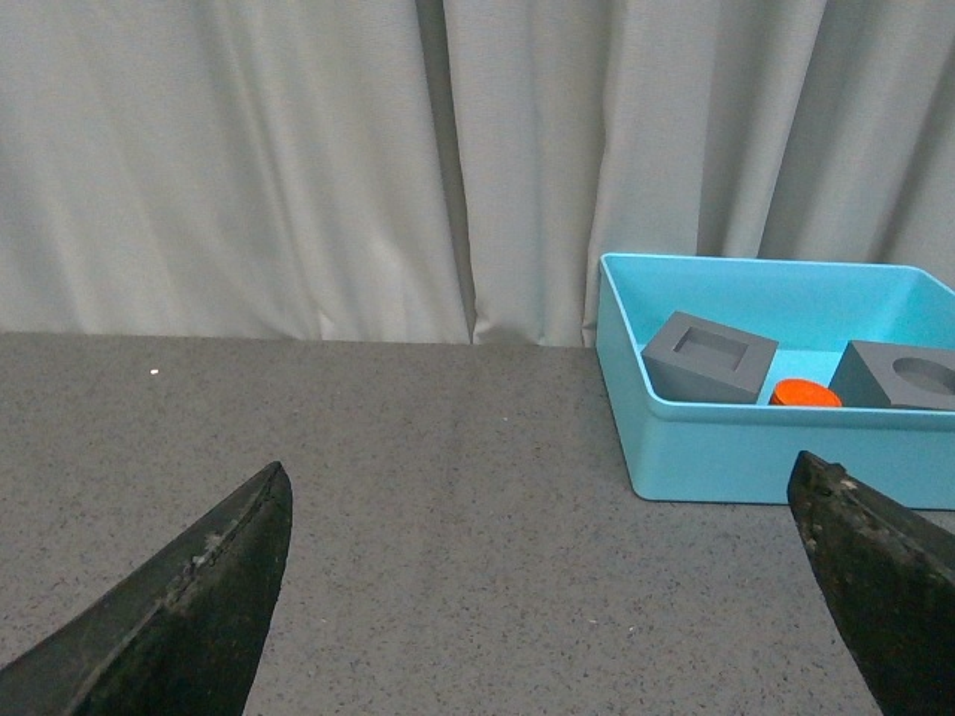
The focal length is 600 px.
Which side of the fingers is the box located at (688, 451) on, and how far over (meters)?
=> Just about 0.138 meters to the right.
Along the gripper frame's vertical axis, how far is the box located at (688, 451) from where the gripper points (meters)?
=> Shift 0.192 meters down.
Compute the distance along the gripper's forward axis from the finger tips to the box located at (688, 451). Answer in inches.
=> I'd say 9.9 inches.
